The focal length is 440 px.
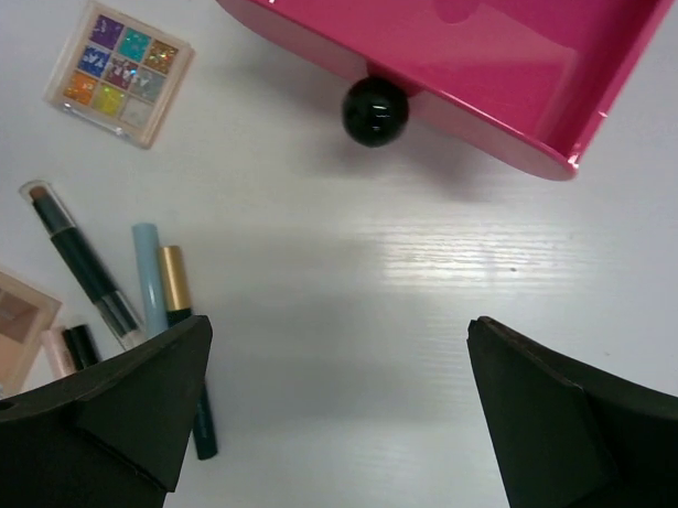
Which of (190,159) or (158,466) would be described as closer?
(158,466)

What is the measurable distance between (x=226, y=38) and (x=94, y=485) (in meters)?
0.269

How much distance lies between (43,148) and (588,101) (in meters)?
0.313

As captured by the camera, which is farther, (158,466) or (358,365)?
(358,365)

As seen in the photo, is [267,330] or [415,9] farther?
[267,330]

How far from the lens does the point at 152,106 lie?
0.276 m

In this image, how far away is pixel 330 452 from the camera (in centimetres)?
26.6

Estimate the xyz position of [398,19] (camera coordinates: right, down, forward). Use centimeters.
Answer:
(2.8, -11.0, 20.2)

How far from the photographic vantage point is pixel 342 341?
26.8 cm

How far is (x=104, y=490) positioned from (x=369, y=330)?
0.196 metres

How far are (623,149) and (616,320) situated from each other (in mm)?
106

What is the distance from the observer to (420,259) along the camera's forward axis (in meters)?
0.268

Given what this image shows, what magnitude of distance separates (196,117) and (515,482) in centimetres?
26.0

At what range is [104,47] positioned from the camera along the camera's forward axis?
0.914 ft

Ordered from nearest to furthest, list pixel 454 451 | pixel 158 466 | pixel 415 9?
pixel 158 466
pixel 415 9
pixel 454 451

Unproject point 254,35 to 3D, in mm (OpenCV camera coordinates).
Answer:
(-54, -138, 277)

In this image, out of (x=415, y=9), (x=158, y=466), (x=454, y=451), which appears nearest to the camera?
(x=158, y=466)

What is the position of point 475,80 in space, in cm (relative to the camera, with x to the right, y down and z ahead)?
(6.4, -8.1, 20.3)

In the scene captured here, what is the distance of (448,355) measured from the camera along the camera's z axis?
0.265 meters

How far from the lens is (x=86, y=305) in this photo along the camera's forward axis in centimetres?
27.7

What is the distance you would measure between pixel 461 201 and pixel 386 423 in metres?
0.145

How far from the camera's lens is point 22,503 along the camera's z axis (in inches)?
2.49

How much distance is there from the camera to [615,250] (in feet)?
0.862
